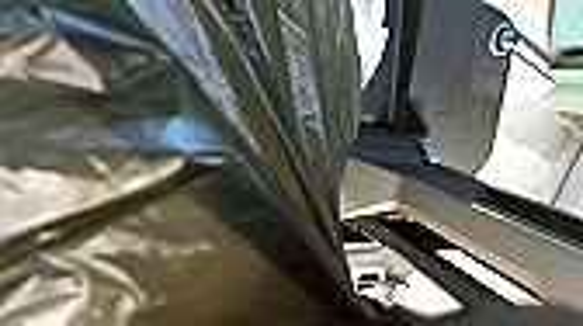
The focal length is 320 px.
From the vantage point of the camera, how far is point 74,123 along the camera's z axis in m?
0.105

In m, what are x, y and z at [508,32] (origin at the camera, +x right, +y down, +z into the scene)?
(0.366, -0.219, 0.529)

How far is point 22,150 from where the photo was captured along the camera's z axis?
100 mm

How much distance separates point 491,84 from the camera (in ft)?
1.828

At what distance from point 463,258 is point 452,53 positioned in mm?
378

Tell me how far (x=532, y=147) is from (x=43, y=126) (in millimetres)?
1394

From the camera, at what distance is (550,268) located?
18.1 cm

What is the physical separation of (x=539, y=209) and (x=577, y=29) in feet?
3.169

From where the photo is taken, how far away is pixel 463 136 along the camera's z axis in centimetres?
55.8

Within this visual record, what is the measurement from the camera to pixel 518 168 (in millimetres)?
1120

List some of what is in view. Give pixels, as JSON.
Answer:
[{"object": "black trash bag", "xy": [112, 216]}]

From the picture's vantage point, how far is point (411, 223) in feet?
1.033

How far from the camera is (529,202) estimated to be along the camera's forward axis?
0.273 metres

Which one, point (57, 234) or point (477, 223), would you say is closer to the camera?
point (57, 234)

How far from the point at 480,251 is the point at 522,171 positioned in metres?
1.157

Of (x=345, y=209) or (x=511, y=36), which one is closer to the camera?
(x=345, y=209)

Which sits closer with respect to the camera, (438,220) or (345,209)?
(438,220)

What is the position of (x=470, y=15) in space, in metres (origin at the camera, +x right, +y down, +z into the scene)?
(0.291, -0.240, 0.510)
